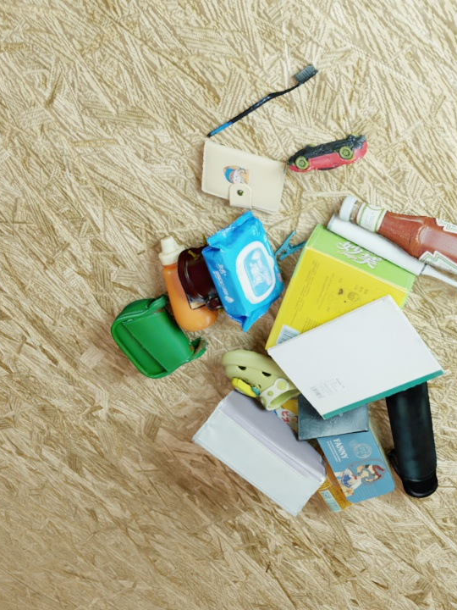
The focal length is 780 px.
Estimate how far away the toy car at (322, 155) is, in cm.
98.9
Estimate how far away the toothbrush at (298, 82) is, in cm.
99.2
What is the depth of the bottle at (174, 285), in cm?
117.2
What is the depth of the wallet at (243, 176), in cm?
106.0
